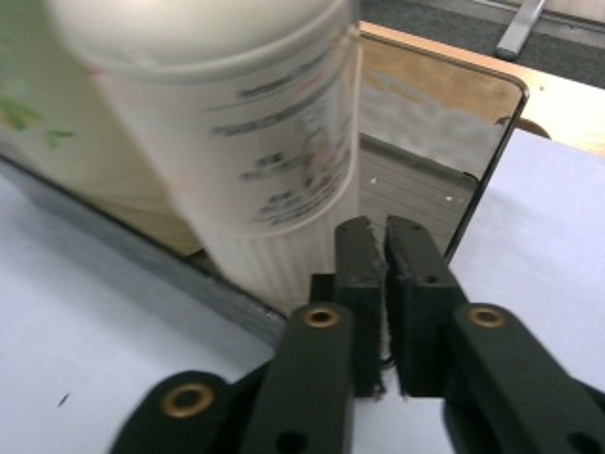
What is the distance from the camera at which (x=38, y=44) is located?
0.415 feet

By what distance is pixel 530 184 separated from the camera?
0.243m

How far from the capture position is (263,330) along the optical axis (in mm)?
182

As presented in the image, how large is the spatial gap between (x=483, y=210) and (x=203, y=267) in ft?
0.552

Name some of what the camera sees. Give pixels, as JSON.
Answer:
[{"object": "cream bottle", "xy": [254, 122]}]

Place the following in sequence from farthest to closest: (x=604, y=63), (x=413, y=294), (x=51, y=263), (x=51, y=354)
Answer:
(x=604, y=63) > (x=51, y=263) > (x=51, y=354) > (x=413, y=294)

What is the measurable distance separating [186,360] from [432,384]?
165 mm

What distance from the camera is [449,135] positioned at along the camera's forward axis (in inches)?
9.28

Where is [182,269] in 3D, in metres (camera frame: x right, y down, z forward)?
(-0.047, 0.017, 0.170)

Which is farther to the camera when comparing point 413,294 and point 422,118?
point 422,118

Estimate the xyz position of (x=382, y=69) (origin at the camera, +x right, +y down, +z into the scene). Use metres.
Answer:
(0.045, -0.089, 0.227)

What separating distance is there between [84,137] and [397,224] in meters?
0.117

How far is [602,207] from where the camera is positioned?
229 mm

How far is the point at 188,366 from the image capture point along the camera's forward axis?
21.3 centimetres

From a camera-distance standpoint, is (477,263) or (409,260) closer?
(409,260)

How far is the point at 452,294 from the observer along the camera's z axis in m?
0.074

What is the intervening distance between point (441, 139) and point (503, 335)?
0.652ft

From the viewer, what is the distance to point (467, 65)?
0.657 feet
